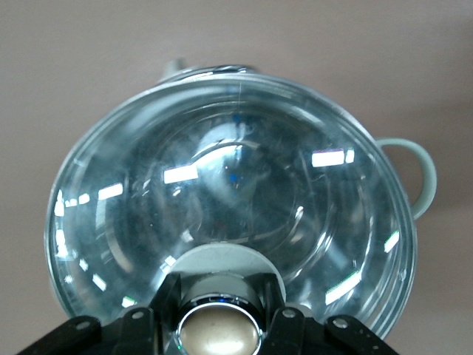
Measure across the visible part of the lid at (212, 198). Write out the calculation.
Physical size ≈ 23.8 cm
Opposite edges: (51, 191), (409, 208)
Apparent size = √((409 - 51)² + (208 - 191)²) = 358 px
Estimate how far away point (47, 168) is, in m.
0.332
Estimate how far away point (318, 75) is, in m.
0.306
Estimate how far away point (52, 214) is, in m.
0.193
